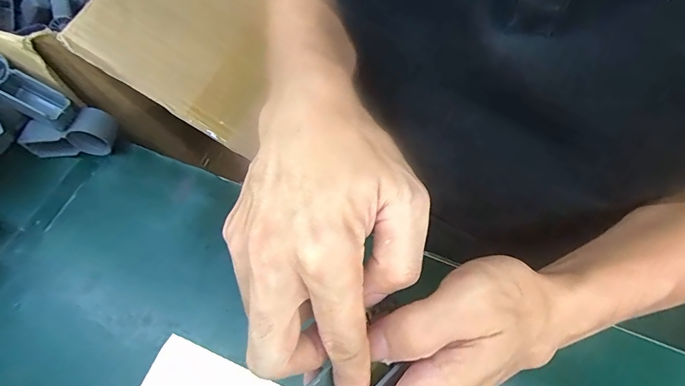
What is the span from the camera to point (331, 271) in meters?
0.160

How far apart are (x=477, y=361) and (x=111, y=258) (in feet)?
1.116

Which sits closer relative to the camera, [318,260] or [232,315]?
[318,260]

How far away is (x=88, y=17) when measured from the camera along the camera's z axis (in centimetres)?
35.8

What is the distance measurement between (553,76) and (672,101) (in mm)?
62

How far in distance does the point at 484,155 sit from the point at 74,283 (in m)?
0.377

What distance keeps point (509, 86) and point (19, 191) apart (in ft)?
1.538

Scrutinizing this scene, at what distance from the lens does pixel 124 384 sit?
1.036 ft

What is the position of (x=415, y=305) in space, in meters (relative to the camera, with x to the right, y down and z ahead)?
(0.034, 0.051, 0.181)

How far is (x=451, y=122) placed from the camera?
1.076ft

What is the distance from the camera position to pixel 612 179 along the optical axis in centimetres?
27.2

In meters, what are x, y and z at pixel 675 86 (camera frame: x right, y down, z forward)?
(0.179, -0.057, 0.211)

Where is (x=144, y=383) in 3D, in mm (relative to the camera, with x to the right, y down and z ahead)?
(-153, 147, 312)

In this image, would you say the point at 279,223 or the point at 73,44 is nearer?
the point at 279,223

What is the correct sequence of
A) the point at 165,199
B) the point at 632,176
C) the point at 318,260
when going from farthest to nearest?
1. the point at 165,199
2. the point at 632,176
3. the point at 318,260

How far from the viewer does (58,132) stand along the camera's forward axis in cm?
39.9

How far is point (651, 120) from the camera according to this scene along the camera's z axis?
23.1cm

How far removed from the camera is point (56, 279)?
369mm

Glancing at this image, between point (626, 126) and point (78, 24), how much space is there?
43.1 centimetres

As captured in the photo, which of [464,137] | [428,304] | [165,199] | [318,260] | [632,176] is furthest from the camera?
[165,199]

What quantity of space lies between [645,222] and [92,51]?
44.9cm

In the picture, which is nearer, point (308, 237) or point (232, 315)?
point (308, 237)

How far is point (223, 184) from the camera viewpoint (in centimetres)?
39.2
